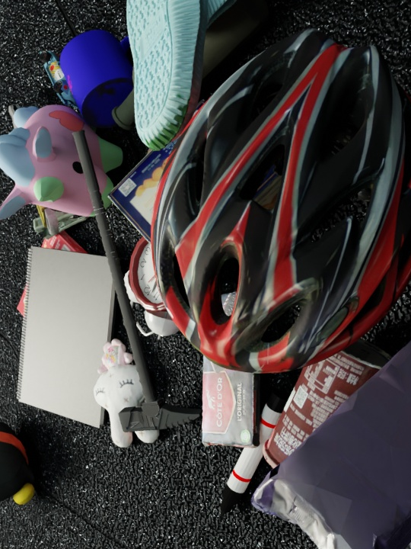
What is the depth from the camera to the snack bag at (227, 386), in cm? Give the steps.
Edge pixels: (230, 293), (230, 446)
True size across the view ≈ 15.3 cm
Apparent size = 446 - 293 = 153 px
Focal length ≈ 700 px
Depth = focal length · true size / apparent size = 700 · 15.3 / 153 = 70.0 cm
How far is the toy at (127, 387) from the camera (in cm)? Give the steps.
Edge pixels: (112, 339), (149, 443)
True size across the view ≈ 12.7 cm
Apparent size = √((149 - 112)² + (443 - 339)²) = 110 px
Depth = focal length · true size / apparent size = 700 · 12.7 / 110 = 80.8 cm
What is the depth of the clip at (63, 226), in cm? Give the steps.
Edge pixels: (37, 233), (89, 217)
True size across the view ≈ 7.1 cm
Apparent size = √((89 - 37)² + (233 - 217)²) = 54 px
Depth = focal length · true size / apparent size = 700 · 7.1 / 54 = 92.0 cm
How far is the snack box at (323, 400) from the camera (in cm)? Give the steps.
Edge pixels: (263, 456), (377, 347)
True size across the view ≈ 13.4 cm
Apparent size = √((377 - 263)² + (456 - 347)²) = 158 px
Depth = focal length · true size / apparent size = 700 · 13.4 / 158 = 59.4 cm
